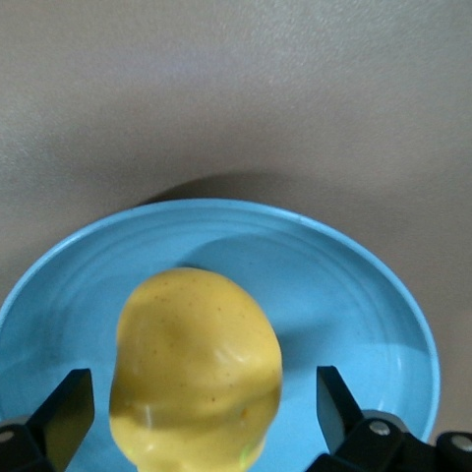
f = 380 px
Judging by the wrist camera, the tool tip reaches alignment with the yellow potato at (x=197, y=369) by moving up.
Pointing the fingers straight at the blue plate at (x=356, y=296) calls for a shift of 0.066 m to the right and 0.034 m up.
